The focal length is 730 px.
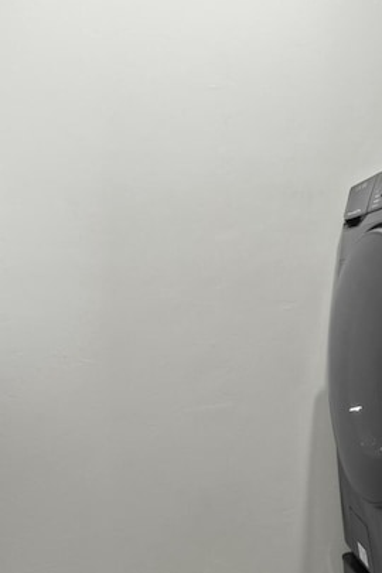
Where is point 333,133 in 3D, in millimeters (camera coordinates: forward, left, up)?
(1913, -377, 401)

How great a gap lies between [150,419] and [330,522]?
0.55 meters

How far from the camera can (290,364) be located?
6.21 ft

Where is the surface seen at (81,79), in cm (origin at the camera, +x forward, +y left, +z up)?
(184, 26, 50)

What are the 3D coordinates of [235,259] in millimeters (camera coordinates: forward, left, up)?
(1889, -119, 68)

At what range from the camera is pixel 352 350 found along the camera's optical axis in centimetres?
148

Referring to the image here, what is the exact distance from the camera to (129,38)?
6.09 feet

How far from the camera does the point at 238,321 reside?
189cm

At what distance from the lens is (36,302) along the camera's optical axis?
1826 millimetres

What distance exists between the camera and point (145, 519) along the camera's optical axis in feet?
6.03

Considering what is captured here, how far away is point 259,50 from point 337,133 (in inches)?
11.5

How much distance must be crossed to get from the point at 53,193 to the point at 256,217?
1.67ft

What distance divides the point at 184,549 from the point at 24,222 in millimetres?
906

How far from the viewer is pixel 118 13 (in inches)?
73.0

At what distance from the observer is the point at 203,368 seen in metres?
1.87

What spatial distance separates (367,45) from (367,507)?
1186mm

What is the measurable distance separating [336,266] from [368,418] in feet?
1.99

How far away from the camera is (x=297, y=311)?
6.24ft
